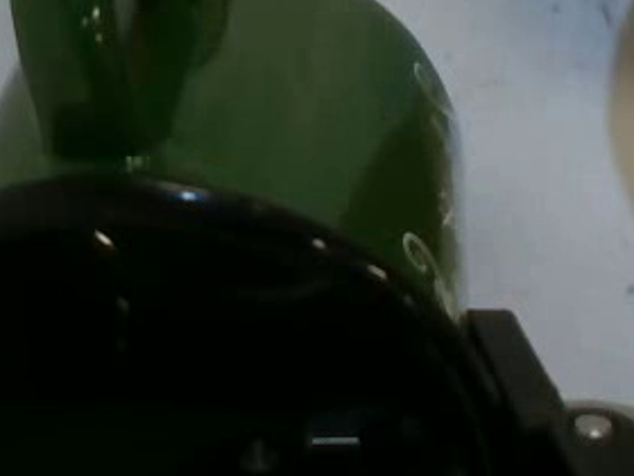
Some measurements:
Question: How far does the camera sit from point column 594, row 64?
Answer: 28.8 centimeters

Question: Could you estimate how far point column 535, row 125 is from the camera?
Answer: 28.9 centimeters

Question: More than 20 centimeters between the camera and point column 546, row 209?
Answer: Yes

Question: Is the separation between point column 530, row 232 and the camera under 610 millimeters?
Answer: Yes

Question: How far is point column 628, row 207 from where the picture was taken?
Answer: 28.4 centimeters

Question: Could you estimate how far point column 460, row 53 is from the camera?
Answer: 29.4 centimeters

